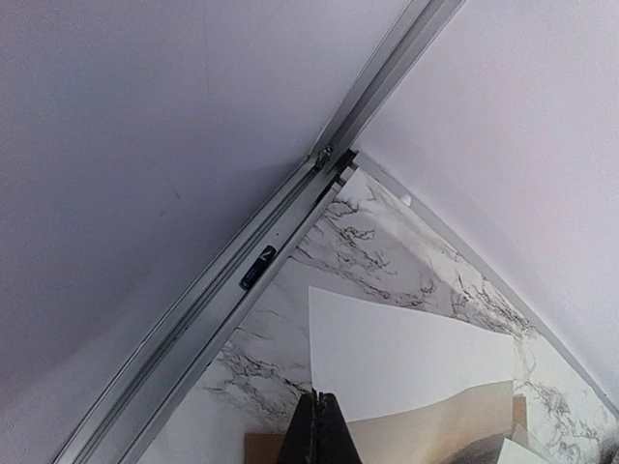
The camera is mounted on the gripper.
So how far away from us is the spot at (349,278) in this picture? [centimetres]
26.2

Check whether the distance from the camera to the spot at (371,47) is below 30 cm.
yep

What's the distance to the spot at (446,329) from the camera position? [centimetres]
27.8

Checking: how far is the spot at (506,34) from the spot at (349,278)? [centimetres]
23.9

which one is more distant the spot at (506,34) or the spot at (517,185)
spot at (517,185)

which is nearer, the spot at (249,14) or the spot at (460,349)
spot at (249,14)

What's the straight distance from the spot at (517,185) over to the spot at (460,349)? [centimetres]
16.8

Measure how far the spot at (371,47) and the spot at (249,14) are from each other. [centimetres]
17.1

